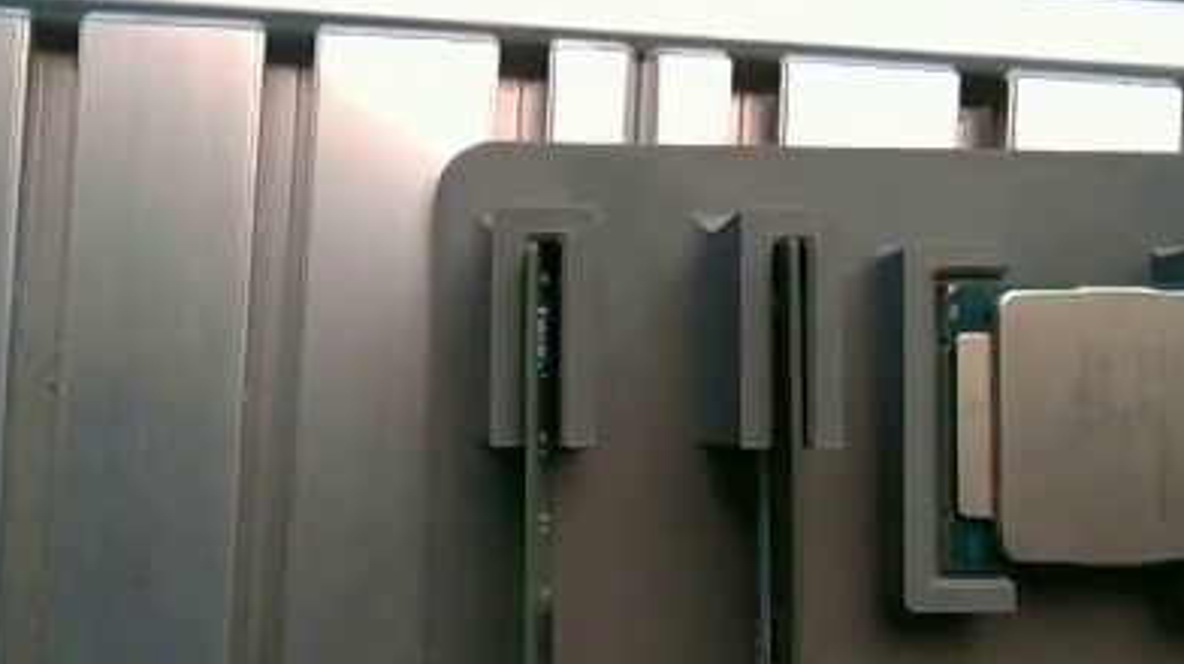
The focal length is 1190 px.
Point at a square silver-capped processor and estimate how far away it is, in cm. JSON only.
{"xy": [1113, 375], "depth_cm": 18.2}
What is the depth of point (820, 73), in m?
0.205
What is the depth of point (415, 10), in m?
0.203
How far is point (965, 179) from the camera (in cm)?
19.8
